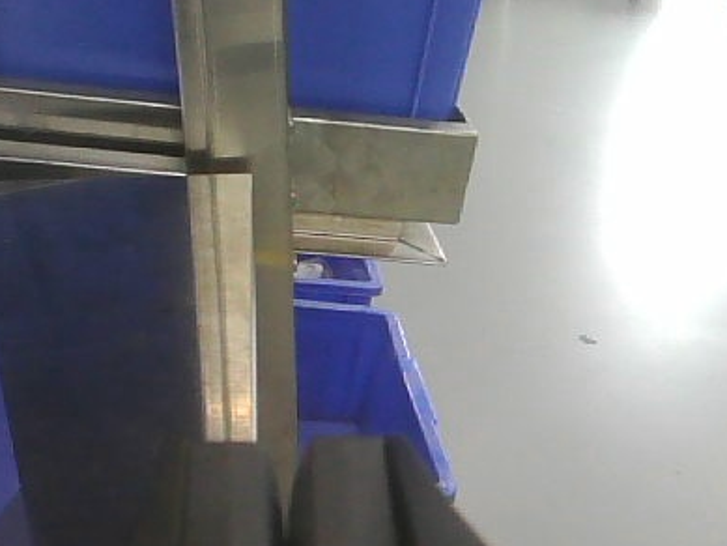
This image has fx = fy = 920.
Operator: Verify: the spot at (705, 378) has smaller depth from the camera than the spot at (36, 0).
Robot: No
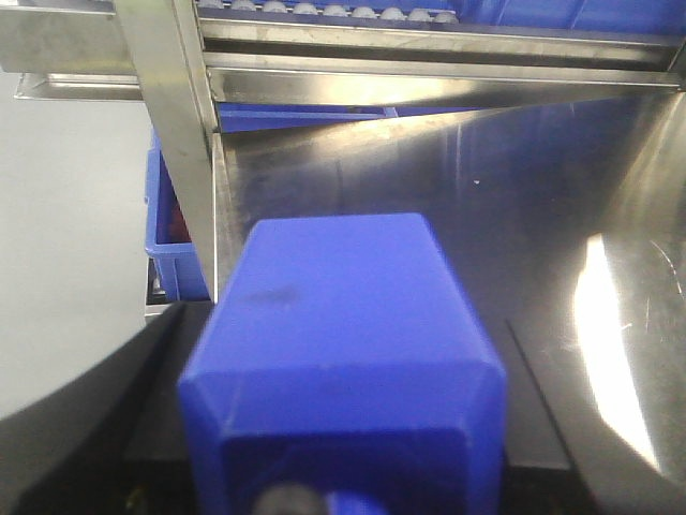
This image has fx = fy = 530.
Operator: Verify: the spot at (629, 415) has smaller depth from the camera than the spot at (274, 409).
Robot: No
